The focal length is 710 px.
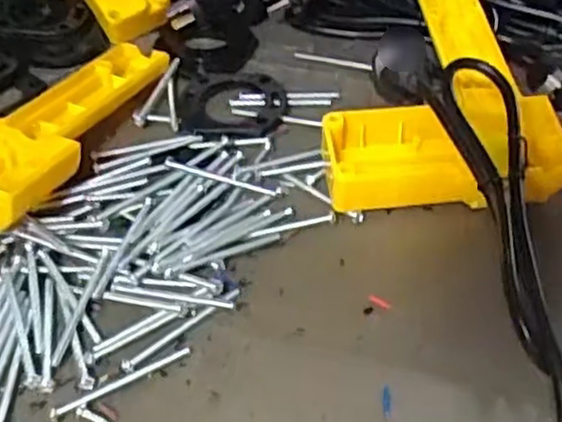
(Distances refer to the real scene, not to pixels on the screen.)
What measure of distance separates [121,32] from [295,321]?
225mm

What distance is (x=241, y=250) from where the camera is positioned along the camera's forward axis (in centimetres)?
32.5

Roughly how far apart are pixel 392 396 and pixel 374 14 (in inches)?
9.93

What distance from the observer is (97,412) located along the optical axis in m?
0.28

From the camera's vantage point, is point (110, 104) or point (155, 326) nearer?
point (155, 326)

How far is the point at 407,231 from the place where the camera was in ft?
1.10

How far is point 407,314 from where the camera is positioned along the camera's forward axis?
300 millimetres

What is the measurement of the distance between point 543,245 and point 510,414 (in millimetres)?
96

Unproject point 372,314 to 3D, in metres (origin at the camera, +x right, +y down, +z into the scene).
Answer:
(0.039, 0.044, 0.300)

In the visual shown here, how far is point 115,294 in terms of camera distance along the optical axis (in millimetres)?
311

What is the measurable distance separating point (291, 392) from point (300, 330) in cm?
2.8

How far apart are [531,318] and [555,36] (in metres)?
0.22

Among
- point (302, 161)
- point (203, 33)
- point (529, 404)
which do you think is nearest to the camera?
point (529, 404)

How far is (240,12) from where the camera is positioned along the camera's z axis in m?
0.46

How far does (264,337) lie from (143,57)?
0.667ft

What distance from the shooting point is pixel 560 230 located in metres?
0.33

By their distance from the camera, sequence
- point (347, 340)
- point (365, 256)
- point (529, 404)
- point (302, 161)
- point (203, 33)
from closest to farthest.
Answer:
point (529, 404) < point (347, 340) < point (365, 256) < point (302, 161) < point (203, 33)

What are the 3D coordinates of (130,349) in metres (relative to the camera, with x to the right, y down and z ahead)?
(-0.061, 0.057, 0.296)

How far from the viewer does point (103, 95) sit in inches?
15.60

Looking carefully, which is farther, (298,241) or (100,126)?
(100,126)

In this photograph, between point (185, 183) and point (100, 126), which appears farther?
point (100, 126)

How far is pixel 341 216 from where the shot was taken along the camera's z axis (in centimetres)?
33.7

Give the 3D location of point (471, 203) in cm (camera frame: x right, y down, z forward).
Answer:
(9.1, -0.4, 33.5)
